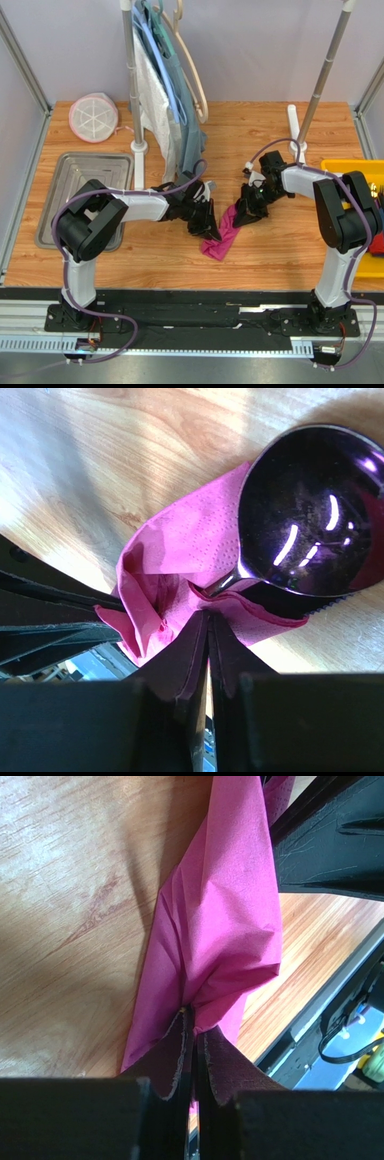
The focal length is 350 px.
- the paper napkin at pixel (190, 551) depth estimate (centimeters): 12
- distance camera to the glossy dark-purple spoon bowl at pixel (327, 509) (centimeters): 7
